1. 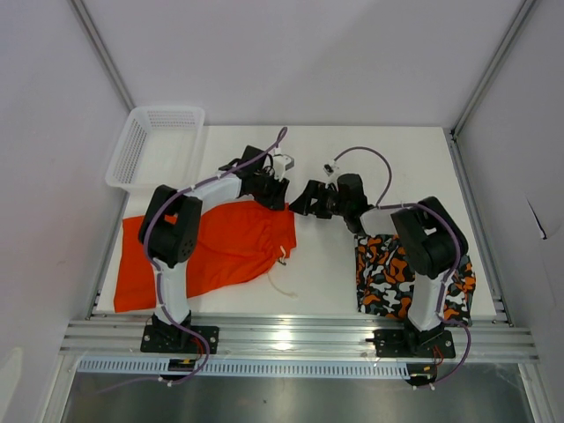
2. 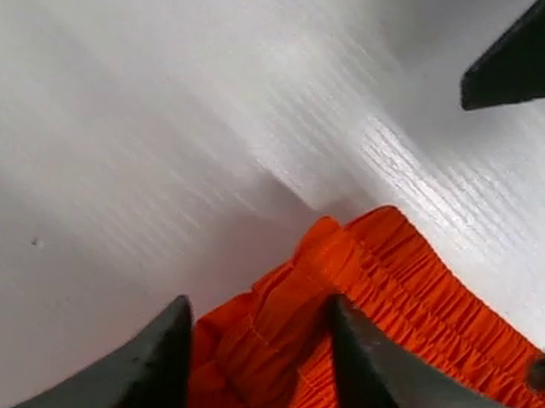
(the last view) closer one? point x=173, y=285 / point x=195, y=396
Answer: Point x=195, y=396
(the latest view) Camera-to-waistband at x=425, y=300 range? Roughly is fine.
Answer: Approximately 16 centimeters
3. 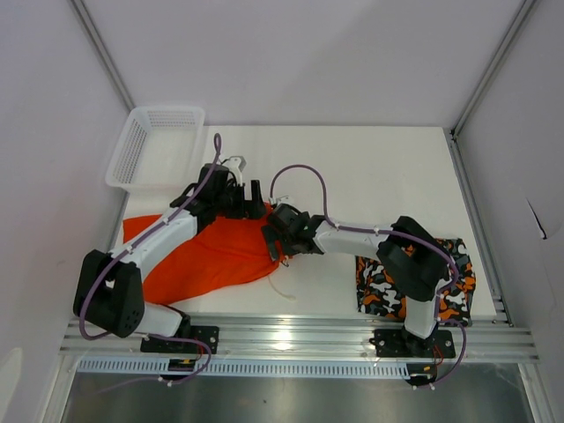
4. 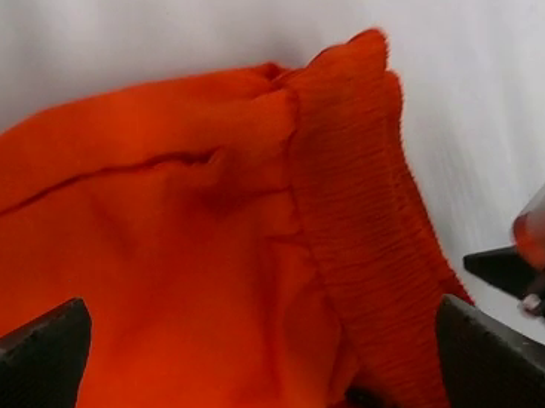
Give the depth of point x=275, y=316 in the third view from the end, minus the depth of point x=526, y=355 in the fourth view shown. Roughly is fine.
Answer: 4 centimeters
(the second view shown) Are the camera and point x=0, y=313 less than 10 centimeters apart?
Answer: Nope
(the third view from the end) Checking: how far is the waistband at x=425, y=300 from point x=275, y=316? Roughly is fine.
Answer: Approximately 5 centimeters
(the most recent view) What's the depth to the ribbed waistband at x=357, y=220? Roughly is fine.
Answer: Approximately 24 centimeters
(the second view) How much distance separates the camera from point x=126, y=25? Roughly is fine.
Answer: Approximately 16 centimeters
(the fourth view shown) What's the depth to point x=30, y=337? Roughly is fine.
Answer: Approximately 11 centimeters
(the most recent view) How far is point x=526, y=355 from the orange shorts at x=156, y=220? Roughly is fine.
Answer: Approximately 15 centimeters
